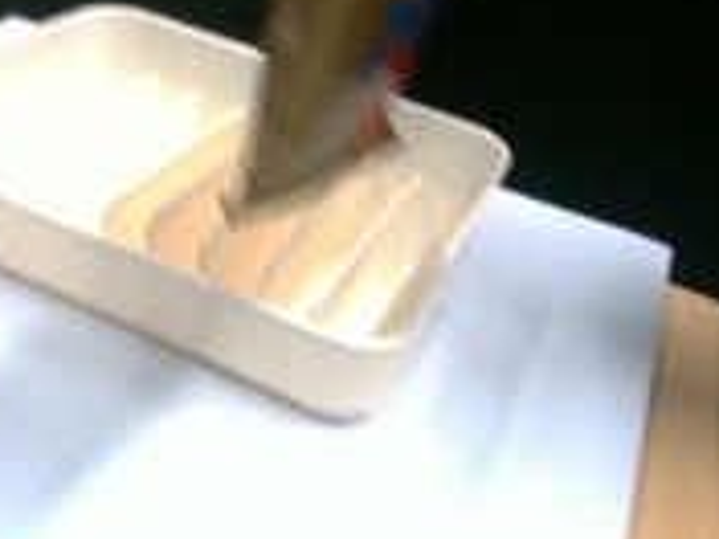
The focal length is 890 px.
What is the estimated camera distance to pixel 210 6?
133.0 centimetres

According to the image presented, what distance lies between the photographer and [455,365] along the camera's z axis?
1.407 feet

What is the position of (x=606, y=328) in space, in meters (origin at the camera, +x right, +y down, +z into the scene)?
(0.131, 0.031, 0.485)

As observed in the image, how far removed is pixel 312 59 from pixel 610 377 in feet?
0.915

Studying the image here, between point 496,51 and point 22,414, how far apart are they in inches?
34.56

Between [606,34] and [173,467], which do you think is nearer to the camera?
[173,467]

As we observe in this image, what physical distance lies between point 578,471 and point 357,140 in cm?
19.2

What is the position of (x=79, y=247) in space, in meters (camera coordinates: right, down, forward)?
(-0.119, -0.010, 0.371)

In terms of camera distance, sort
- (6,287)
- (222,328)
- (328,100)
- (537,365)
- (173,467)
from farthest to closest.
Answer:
1. (537,365)
2. (6,287)
3. (222,328)
4. (173,467)
5. (328,100)

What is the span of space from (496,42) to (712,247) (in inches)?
14.92

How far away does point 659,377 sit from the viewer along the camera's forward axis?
1.587 feet

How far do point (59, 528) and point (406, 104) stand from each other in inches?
9.97

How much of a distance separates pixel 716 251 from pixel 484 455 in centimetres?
87.1

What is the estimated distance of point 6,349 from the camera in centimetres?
36.9

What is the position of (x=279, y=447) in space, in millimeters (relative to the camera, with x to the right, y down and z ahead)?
(-33, 72, 361)

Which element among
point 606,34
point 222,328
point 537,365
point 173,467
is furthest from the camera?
point 606,34

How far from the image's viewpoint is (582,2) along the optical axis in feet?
3.418

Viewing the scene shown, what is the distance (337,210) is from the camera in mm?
404

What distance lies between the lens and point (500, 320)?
469 millimetres

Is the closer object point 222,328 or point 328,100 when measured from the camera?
point 328,100

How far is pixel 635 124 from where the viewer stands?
3.579 ft

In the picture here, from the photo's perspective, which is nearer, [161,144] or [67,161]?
[67,161]

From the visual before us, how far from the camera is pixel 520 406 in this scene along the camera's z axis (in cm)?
41.6
